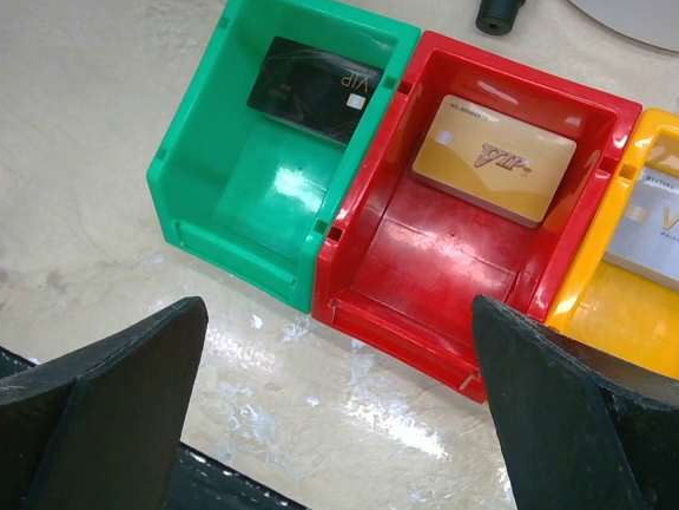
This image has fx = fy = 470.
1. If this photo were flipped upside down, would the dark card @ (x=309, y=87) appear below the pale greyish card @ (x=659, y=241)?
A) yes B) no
A
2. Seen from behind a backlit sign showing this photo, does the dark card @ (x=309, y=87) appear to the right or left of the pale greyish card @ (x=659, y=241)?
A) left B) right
B
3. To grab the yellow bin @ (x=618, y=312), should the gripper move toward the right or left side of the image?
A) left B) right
B
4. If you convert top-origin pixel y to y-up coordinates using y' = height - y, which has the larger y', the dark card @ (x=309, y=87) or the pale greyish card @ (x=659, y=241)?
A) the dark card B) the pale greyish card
A
